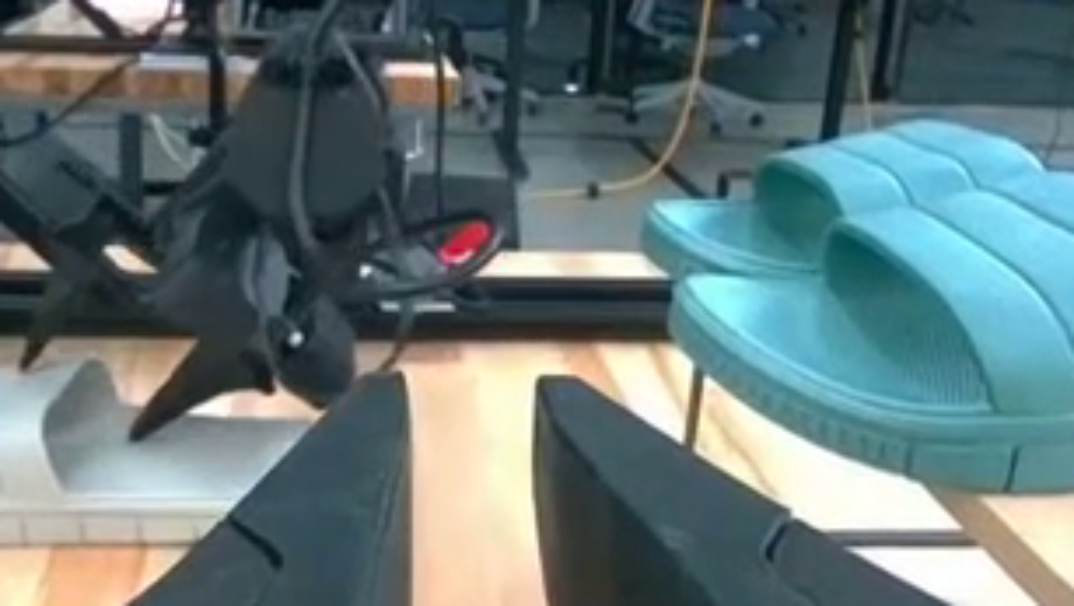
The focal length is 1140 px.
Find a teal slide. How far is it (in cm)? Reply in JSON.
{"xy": [1019, 348], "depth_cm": 29.2}
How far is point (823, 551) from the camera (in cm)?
7.1
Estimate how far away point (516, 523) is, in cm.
55.6
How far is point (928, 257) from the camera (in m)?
0.323
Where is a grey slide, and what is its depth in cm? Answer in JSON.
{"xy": [12, 464], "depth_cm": 49.6}
